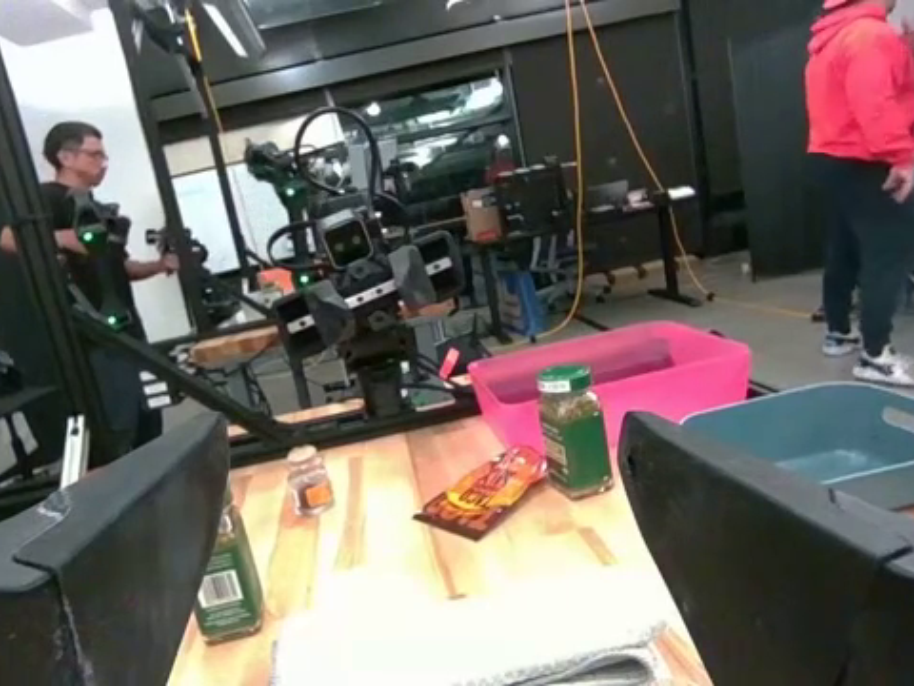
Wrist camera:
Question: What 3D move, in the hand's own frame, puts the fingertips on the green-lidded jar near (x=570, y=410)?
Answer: Right 144 mm / down 175 mm / forward 357 mm.

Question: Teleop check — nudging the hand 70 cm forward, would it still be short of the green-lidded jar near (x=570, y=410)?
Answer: No.

